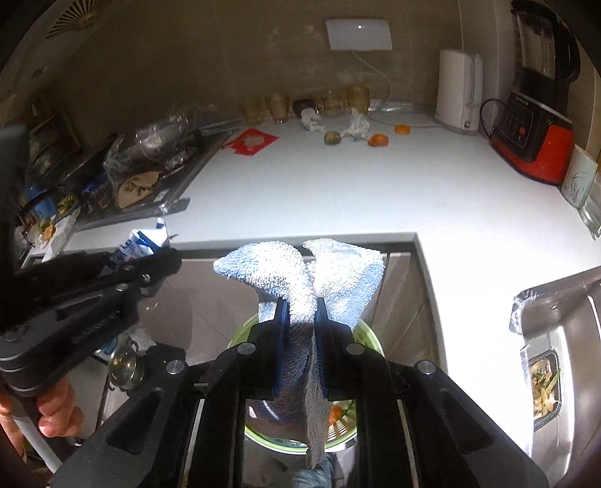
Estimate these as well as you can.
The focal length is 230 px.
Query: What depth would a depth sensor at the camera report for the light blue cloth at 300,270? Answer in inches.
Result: 4.6
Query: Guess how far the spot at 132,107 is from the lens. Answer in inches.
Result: 24.7
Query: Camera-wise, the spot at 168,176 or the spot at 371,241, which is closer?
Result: spot at 371,241
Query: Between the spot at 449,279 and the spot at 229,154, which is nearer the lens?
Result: spot at 449,279
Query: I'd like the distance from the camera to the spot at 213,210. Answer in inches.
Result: 14.4
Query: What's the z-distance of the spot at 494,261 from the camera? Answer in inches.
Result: 8.4
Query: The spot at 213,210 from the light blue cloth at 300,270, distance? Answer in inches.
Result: 11.7
